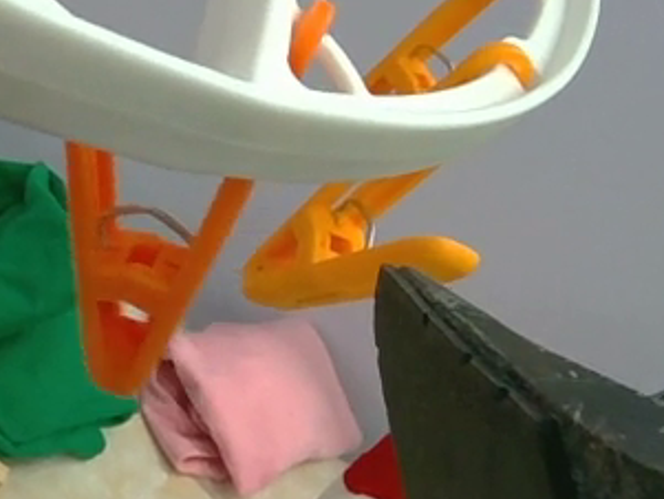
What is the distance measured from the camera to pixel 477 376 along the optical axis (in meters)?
0.112

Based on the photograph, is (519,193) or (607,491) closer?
(607,491)

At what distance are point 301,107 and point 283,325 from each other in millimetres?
689

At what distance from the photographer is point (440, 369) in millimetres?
124

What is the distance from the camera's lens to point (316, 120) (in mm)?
125

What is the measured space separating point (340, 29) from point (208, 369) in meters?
0.281

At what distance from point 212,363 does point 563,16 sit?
51.0cm

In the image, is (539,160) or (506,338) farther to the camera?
(539,160)

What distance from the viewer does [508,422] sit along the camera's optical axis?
0.104 metres

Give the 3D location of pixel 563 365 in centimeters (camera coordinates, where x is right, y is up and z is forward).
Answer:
(2.4, -1.2, 11.2)

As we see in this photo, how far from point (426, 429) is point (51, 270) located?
0.484 m

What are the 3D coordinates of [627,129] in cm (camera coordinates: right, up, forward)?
(20.5, 8.8, 73.1)

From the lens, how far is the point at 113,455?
63.1 centimetres

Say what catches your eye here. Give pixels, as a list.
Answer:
- orange peg (140, 266)

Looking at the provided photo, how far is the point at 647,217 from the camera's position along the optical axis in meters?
0.752

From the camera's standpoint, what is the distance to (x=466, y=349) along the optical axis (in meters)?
0.116

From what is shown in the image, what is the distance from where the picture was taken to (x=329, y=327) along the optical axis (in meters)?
0.837

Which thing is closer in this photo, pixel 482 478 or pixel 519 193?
pixel 482 478
